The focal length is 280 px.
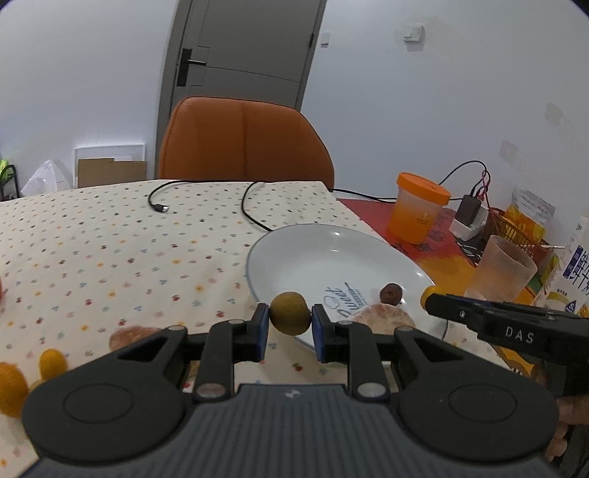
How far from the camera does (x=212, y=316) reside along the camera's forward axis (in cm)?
22.4

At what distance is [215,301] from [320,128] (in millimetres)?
1456

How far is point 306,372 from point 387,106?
114.8 centimetres

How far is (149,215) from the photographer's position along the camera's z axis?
346 millimetres

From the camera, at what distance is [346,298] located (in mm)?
281

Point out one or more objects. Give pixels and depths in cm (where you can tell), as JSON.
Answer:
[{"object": "small brown fruit", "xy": [391, 293], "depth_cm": 27.2}, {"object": "dotted bench", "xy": [110, 242], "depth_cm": 27.3}, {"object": "yellow fruit", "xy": [426, 294]}, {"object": "olive-brown round fruit", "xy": [289, 312], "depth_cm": 14.2}, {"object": "white plate", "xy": [294, 253], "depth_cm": 30.3}]

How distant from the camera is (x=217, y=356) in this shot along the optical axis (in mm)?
76

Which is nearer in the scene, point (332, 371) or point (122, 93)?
point (332, 371)

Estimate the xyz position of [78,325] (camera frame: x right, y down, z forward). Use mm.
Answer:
(-182, 68, 174)

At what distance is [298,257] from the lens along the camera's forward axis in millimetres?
306

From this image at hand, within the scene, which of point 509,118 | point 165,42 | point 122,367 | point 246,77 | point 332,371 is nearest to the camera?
point 122,367

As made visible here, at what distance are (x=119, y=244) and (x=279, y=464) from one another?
1.030 feet

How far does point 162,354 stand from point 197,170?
517 millimetres

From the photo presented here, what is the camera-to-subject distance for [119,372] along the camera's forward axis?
5.8 centimetres

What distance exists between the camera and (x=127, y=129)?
4.150ft

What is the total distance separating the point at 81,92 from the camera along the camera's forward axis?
996mm

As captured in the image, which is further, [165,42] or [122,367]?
[165,42]

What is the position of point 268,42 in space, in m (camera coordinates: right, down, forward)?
(-0.143, -1.218, 1.309)
